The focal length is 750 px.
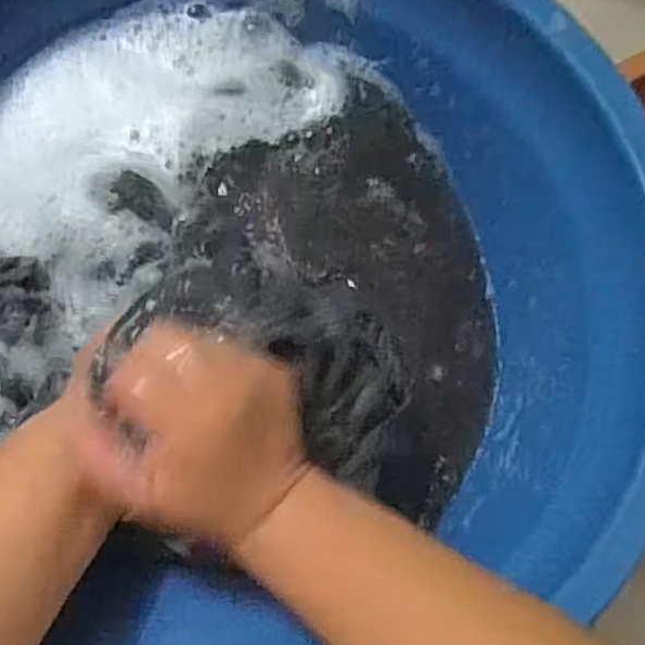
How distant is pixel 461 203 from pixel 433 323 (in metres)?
0.088

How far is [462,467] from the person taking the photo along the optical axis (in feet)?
1.677

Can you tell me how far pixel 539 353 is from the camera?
1.669ft

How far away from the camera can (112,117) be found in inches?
19.37

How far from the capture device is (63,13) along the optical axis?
0.487 meters

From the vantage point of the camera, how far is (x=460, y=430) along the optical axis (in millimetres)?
518

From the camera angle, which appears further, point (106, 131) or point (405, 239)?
point (405, 239)

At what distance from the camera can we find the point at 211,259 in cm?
40.3

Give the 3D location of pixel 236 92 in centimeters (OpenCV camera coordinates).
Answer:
(-6.0, -14.5, 51.8)

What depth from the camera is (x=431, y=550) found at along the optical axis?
0.330 metres

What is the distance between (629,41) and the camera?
1.093 meters

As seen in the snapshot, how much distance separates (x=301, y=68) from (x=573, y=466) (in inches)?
12.31

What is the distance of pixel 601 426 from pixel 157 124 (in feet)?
1.074

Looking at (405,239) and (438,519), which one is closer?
(438,519)

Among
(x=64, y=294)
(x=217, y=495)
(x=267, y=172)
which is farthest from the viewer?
(x=267, y=172)

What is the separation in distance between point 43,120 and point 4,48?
0.045 metres

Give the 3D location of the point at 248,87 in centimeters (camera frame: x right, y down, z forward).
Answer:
(-5.2, -14.8, 52.0)

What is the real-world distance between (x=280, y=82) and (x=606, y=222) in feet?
0.740

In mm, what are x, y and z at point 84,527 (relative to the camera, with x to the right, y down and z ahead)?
(-104, 89, 305)

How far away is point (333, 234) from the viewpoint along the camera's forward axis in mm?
522

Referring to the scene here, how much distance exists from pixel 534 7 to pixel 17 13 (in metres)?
0.307

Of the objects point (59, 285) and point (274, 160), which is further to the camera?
point (274, 160)

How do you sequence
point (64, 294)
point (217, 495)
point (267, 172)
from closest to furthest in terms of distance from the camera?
1. point (217, 495)
2. point (64, 294)
3. point (267, 172)
